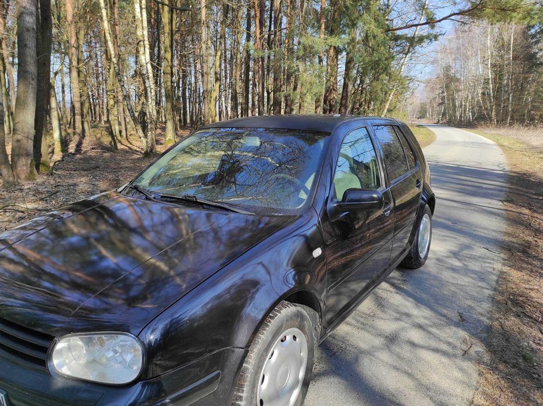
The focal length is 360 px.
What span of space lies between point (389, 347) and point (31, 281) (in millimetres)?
2467

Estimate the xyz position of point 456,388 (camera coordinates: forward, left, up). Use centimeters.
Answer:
(240, -123, -124)

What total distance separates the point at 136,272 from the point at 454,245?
460 centimetres

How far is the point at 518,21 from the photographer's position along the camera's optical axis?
967 centimetres

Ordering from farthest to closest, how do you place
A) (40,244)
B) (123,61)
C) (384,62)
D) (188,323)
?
(123,61) > (384,62) > (40,244) > (188,323)

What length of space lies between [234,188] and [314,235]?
2.30ft

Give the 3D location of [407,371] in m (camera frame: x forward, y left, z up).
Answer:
(2.57, -0.97, -1.20)

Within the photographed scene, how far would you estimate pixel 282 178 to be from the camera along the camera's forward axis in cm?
253

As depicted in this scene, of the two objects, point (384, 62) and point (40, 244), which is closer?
point (40, 244)

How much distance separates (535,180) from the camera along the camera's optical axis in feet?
32.6

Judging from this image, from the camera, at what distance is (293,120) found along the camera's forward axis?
10.1ft

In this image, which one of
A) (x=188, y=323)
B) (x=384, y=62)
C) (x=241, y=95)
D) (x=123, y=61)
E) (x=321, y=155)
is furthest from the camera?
(x=241, y=95)

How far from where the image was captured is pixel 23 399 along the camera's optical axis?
1447mm

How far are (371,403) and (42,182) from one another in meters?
7.94

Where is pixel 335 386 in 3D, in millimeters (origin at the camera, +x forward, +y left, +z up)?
(2413, -428, -1228)

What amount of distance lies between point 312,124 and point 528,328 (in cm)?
252

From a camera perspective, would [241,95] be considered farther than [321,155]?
Yes

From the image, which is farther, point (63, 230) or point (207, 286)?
point (63, 230)

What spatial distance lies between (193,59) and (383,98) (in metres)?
19.0

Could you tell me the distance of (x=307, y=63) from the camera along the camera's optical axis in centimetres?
1215

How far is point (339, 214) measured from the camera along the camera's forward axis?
2444 millimetres

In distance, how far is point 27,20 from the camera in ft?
23.2

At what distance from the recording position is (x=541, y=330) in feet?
9.98
